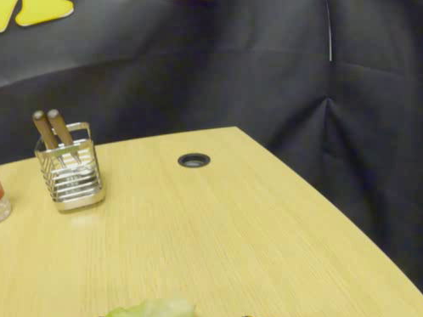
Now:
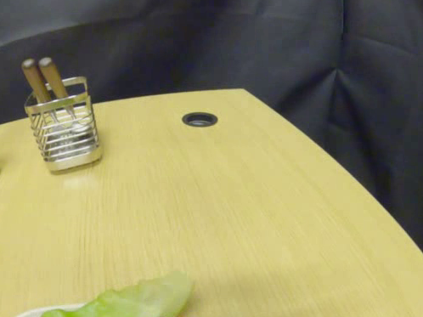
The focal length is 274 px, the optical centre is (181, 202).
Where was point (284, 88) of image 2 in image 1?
[277, 122]
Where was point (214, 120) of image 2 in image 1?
[207, 160]
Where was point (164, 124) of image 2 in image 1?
[161, 165]
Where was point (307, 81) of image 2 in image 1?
[299, 112]
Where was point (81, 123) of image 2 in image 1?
[86, 167]
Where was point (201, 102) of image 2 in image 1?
[196, 143]
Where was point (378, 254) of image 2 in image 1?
[357, 277]
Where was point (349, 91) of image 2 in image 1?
[340, 119]
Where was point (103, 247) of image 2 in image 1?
[107, 278]
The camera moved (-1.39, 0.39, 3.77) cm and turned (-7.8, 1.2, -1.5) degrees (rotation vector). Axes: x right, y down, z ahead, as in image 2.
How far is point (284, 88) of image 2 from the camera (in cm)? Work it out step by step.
Same point in image 1: (277, 122)
Lens distortion: too large to triangulate
Estimated depth: about 68.4 cm
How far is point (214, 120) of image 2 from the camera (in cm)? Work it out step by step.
Same point in image 1: (207, 160)
Lens distortion: too large to triangulate
Estimated depth: about 44.6 cm
